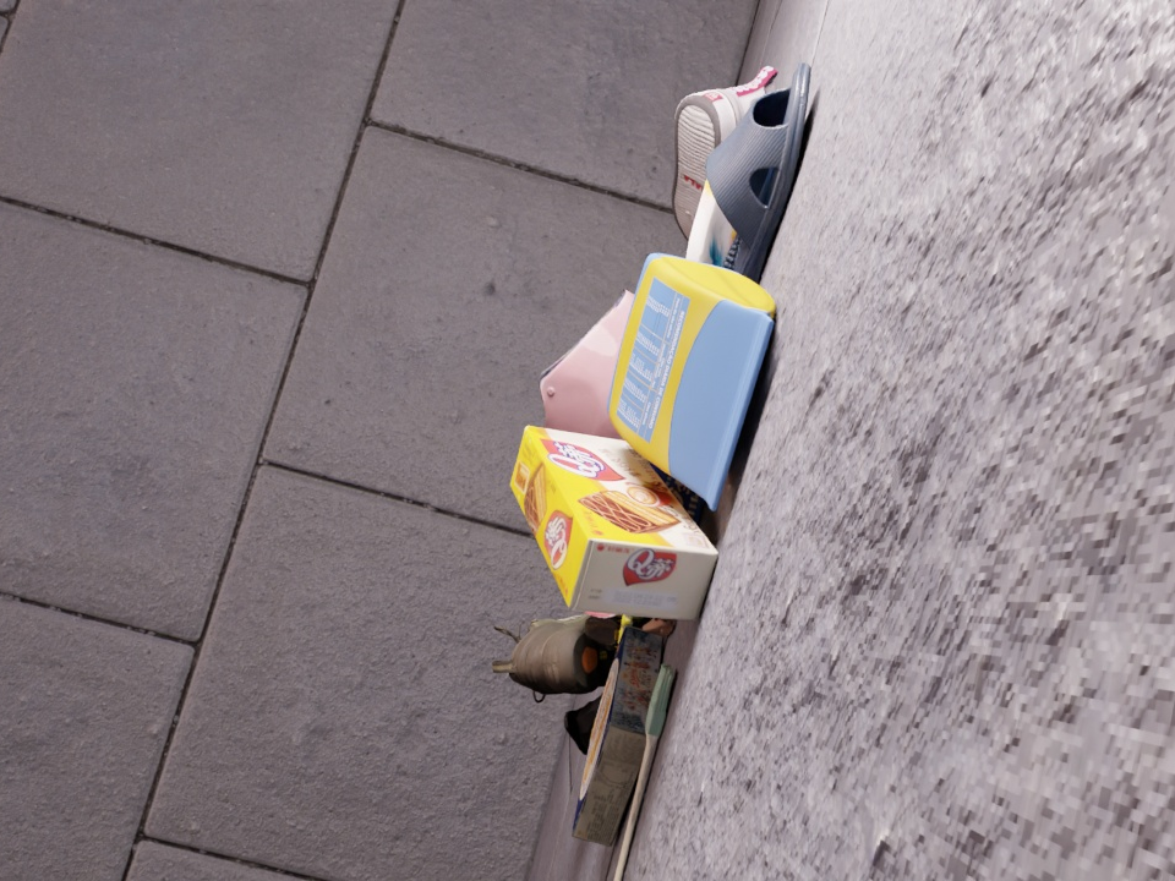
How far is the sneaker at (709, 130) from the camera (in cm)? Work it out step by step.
Edges: (770, 65), (679, 228)
True size across the line of sight ≈ 21.9 cm
Size in pixels = √((770 − 679)² + (228 − 65)²) = 187 px
Focal length ≈ 1120 px
Distance from the camera = focal length × true size ÷ size in pixels = 1120 × 21.9 ÷ 187 = 131.2 cm
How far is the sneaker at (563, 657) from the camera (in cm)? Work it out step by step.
Edges: (492, 665), (615, 650)
True size across the line of sight ≈ 14.7 cm
Size in pixels = √((615 − 492)² + (665 − 650)²) = 124 px
Distance from the camera = focal length × true size ÷ size in pixels = 1120 × 14.7 ÷ 124 = 132.8 cm
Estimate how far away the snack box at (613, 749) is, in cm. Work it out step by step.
Edges: (639, 627), (595, 843)
True size across the line of sight ≈ 20.6 cm
Size in pixels = √((639 − 595)² + (843 − 627)²) = 220 px
Distance from the camera = focal length × true size ÷ size in pixels = 1120 × 20.6 ÷ 220 = 104.9 cm
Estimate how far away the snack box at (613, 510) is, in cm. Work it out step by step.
Edges: (538, 545), (715, 547)
True size across the line of sight ≈ 14.7 cm
Size in pixels = √((715 − 538)² + (547 − 545)²) = 177 px
Distance from the camera = focal length × true size ÷ size in pixels = 1120 × 14.7 ÷ 177 = 93.0 cm
